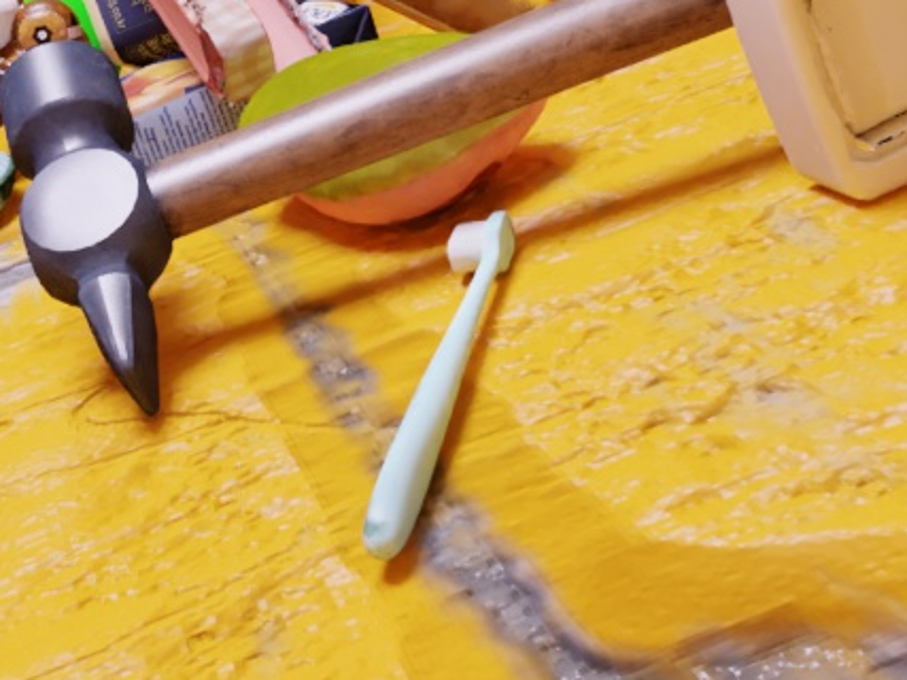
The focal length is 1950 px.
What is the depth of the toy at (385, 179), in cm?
65.7
